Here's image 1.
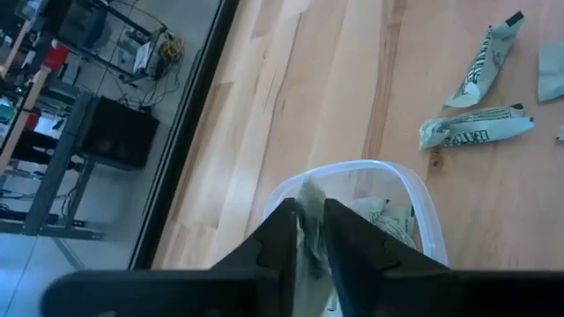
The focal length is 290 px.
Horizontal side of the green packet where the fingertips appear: left
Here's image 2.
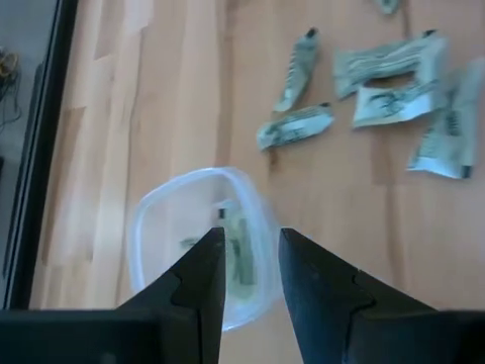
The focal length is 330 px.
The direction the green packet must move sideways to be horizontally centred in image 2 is left.
